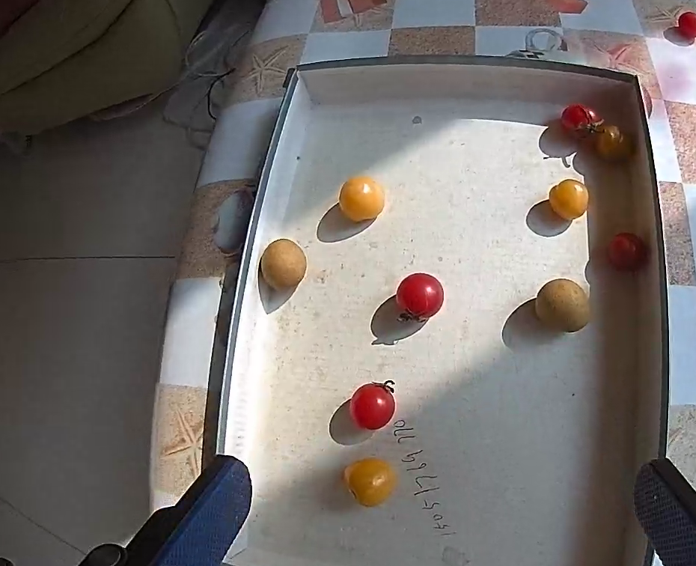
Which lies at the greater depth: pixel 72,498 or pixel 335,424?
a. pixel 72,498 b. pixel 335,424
a.
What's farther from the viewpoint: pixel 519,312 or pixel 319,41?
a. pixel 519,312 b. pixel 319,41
b.
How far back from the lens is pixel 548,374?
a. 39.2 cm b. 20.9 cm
b.
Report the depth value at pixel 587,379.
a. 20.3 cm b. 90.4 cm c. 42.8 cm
a.
